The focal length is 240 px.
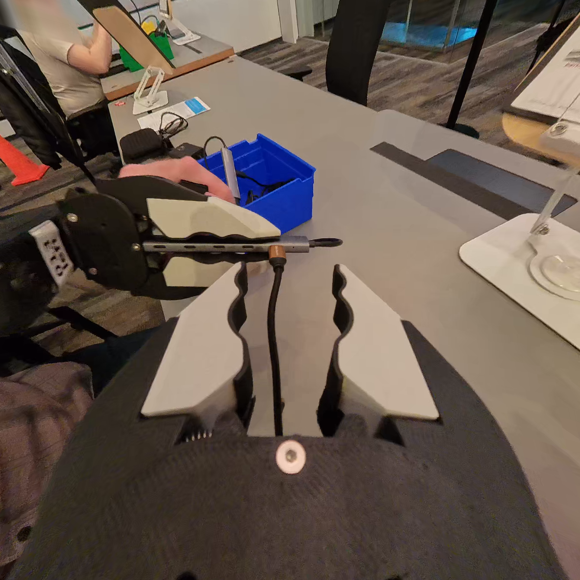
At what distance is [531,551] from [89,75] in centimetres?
239.4

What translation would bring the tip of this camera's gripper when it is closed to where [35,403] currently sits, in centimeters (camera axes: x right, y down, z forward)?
(-31.4, 15.5, 14.7)

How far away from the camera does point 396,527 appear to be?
4.1 centimetres

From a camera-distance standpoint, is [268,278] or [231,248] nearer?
[231,248]

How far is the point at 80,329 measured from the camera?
133.5 cm

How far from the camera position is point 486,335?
12.23 inches

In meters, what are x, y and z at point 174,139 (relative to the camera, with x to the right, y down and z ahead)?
(-0.416, -0.540, 0.873)

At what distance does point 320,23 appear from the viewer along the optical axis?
4.081 metres

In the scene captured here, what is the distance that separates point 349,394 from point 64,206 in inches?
8.31

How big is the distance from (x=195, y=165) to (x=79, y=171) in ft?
10.883

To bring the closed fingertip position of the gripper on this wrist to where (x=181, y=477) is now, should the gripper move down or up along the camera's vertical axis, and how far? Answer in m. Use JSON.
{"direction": "down", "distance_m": 0.051}

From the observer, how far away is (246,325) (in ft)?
1.239

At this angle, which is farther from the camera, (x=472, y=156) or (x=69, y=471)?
(x=472, y=156)

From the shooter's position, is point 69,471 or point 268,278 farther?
point 268,278

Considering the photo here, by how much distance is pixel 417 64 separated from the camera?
2.681 metres

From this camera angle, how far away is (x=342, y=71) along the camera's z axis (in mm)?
1077

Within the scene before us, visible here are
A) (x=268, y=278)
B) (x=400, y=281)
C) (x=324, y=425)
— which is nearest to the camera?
(x=324, y=425)

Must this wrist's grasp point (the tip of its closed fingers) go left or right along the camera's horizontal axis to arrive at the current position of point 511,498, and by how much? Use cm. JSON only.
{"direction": "right", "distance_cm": 4.3}

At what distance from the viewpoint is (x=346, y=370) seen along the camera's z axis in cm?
7.2

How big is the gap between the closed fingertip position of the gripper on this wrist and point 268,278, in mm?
276

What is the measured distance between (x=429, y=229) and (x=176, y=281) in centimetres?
41.9

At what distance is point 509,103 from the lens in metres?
0.279

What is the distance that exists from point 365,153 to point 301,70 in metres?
1.036

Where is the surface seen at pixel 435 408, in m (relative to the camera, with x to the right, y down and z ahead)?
(0.038, 0.031, 0.063)

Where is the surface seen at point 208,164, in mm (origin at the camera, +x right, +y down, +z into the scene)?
(-168, -260, 504)

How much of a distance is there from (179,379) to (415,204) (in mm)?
518

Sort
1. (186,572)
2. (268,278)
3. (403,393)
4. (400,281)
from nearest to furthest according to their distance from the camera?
(186,572), (403,393), (400,281), (268,278)
